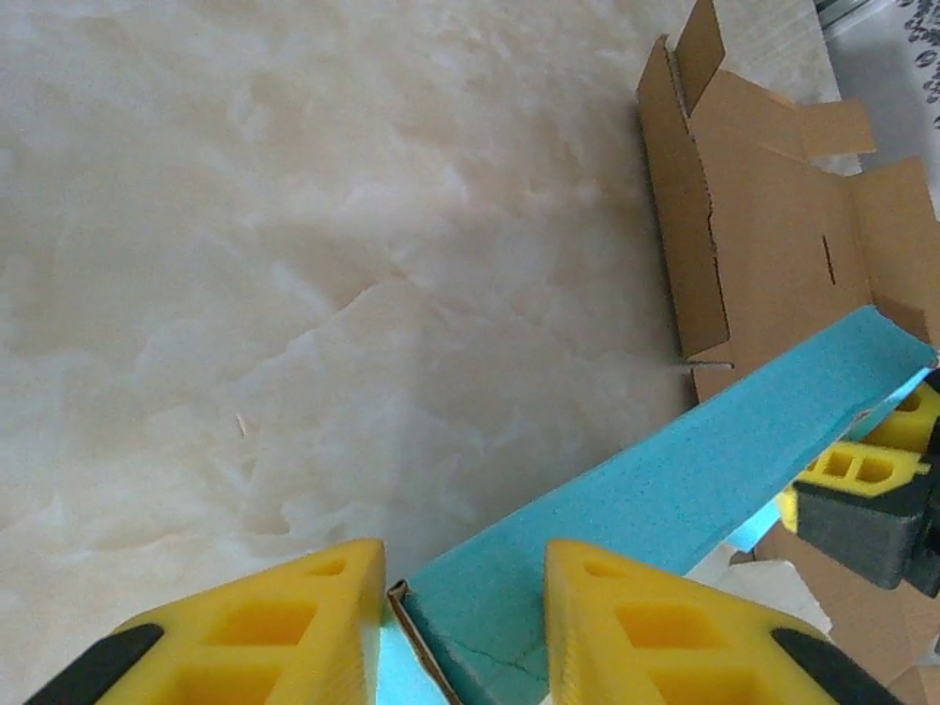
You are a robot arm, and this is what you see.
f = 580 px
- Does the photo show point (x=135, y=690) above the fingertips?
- No.
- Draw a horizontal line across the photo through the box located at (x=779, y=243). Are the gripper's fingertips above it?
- No.
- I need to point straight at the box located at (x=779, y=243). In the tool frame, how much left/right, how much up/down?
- Right by 20.9 cm / down by 2.7 cm.
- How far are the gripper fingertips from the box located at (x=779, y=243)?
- 37.3 cm.
